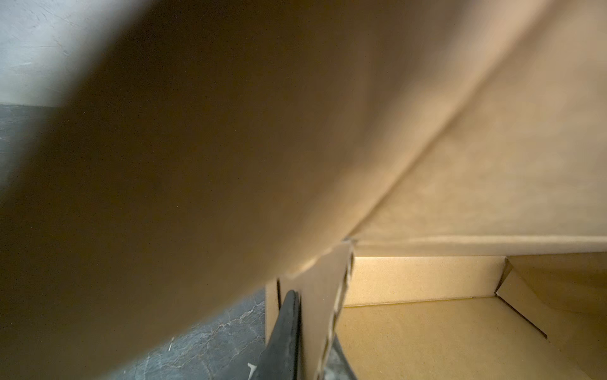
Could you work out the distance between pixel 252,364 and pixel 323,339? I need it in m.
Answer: About 0.15 m.
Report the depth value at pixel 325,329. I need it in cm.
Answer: About 6 cm.
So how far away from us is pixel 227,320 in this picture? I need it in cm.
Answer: About 18 cm.
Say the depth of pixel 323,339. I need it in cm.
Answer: About 6 cm.
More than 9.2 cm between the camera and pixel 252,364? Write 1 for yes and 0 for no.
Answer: 1
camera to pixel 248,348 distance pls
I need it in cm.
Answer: About 17 cm.
